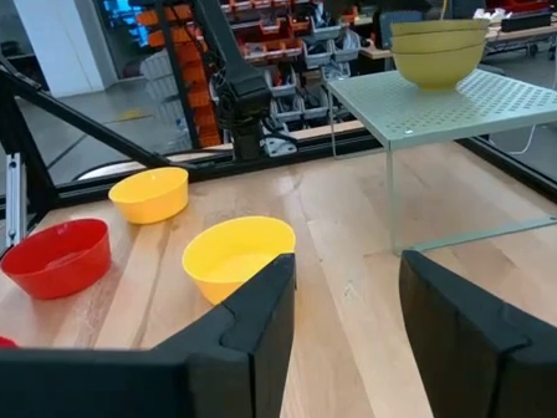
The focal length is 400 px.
> What is the current distance between the fingertips and the yellow bowl at (230,251)?
14.8 inches.
